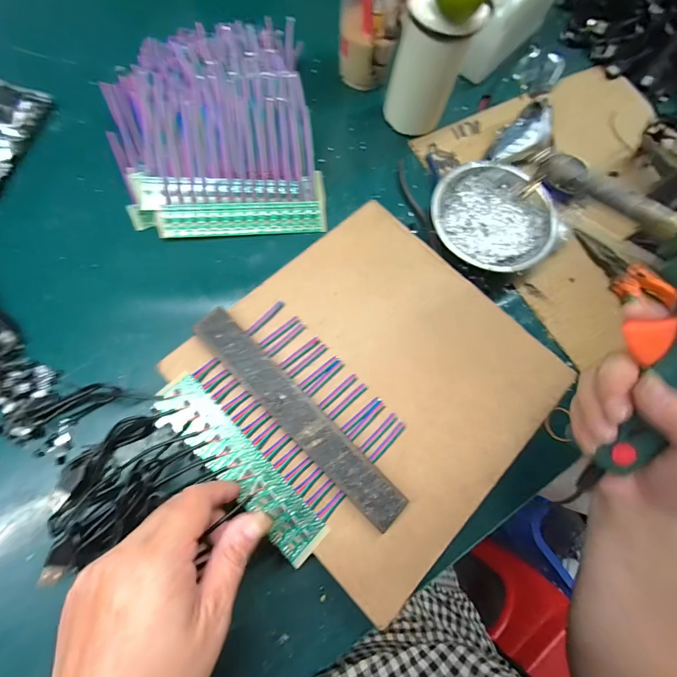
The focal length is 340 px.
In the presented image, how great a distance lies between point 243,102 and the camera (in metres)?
0.332

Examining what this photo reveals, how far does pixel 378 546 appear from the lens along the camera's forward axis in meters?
0.248

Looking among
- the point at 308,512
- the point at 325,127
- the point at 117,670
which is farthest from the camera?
the point at 325,127

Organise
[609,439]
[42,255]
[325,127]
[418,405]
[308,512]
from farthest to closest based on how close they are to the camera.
[325,127] → [42,255] → [418,405] → [308,512] → [609,439]

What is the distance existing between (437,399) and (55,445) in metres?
0.319

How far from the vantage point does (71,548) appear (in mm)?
242

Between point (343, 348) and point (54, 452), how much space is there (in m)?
0.251

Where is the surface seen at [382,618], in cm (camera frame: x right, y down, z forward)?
(3.0, 19.4, 23.5)

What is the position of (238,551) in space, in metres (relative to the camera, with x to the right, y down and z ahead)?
(-0.057, 0.121, 0.191)

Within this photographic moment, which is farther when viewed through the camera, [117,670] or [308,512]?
[308,512]

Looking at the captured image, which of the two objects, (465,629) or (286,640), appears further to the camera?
(465,629)

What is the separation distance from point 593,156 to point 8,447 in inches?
29.78

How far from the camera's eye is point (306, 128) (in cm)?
34.9

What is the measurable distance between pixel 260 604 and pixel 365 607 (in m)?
0.085

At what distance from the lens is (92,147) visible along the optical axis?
36.2 cm

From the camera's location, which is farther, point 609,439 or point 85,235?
point 85,235

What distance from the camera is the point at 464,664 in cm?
24.5

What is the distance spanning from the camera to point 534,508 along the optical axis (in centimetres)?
69.1

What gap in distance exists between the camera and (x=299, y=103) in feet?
1.139

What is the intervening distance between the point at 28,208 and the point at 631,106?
69.1 cm

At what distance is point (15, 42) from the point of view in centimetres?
39.0

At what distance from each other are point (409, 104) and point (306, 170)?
14.8 cm

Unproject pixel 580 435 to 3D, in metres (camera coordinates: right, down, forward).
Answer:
(0.153, 0.061, 0.214)
